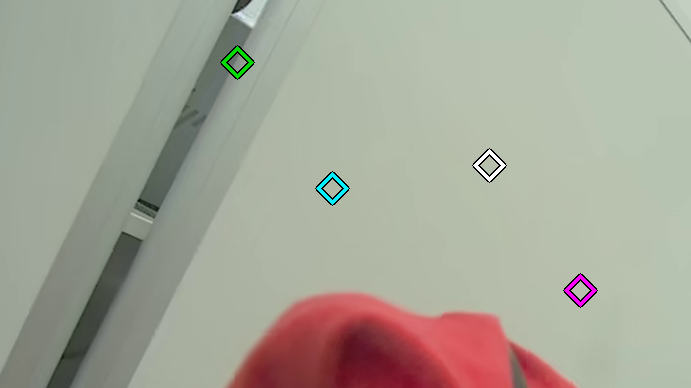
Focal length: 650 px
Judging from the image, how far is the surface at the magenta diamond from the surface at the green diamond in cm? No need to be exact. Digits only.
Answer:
48
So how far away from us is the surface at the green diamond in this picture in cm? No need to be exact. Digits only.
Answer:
55
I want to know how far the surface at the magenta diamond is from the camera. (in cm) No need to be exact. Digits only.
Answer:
76
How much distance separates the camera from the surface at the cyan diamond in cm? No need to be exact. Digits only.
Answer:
60
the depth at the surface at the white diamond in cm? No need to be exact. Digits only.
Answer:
67
